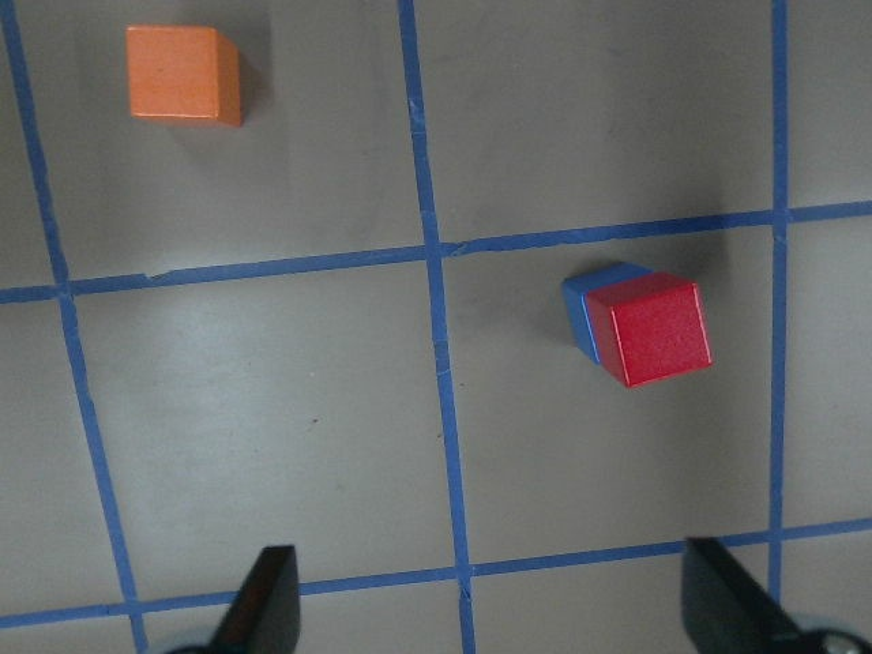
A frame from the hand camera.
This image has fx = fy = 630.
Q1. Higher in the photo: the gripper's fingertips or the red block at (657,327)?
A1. The red block at (657,327)

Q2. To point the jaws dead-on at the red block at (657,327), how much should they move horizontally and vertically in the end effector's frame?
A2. 10.5 cm right / 3.7 cm up

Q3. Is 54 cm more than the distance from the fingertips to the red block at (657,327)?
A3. Yes

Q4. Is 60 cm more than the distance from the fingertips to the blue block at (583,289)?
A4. Yes

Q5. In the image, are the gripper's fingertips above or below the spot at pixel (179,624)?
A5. Above

